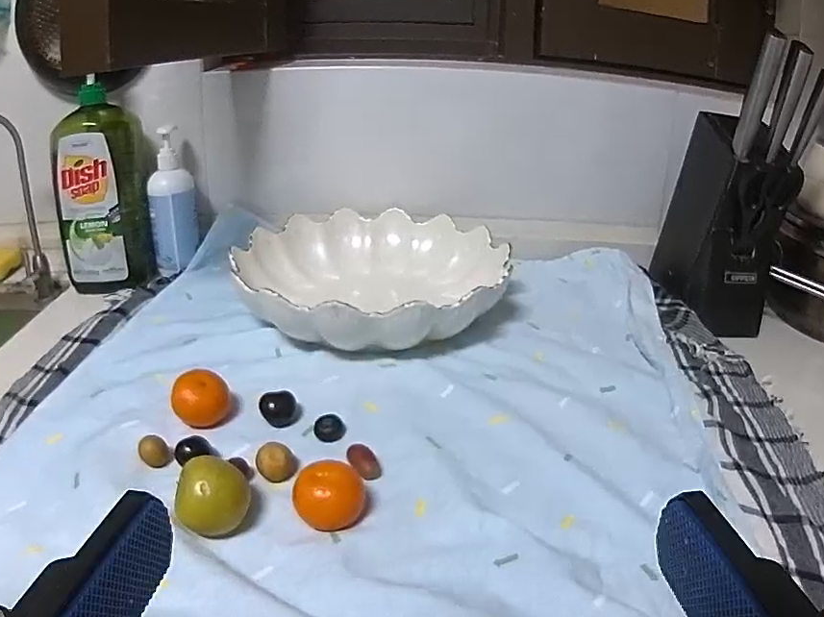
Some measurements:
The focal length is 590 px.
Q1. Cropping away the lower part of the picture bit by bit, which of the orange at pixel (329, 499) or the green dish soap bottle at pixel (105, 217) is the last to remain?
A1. the green dish soap bottle

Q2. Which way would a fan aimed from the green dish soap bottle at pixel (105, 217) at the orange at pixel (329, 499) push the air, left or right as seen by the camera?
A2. right

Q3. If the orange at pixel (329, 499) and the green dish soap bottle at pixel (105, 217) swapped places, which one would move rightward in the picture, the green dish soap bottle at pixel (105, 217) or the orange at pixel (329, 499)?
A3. the green dish soap bottle

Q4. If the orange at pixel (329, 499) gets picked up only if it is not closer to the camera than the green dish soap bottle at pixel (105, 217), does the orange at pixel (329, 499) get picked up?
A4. no

